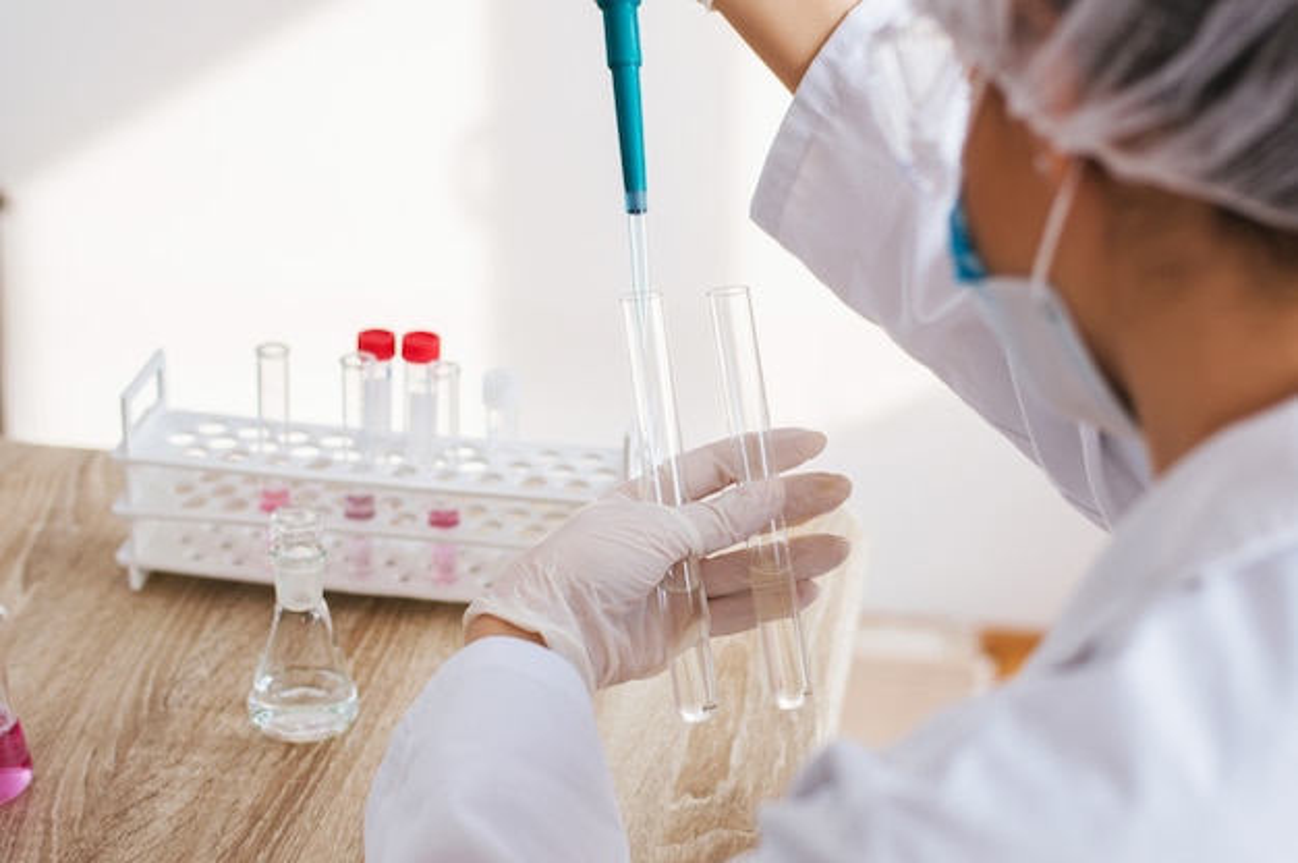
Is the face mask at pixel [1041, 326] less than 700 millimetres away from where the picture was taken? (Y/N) N.
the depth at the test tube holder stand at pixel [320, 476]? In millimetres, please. Roughly 1218 millimetres.
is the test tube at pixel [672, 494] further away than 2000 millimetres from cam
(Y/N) N.
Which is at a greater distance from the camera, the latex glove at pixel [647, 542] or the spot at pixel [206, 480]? The spot at pixel [206, 480].
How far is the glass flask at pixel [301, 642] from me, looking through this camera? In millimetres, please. Roughly 1127 millimetres.
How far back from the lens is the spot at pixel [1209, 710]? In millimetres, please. Roughly 784 millimetres.
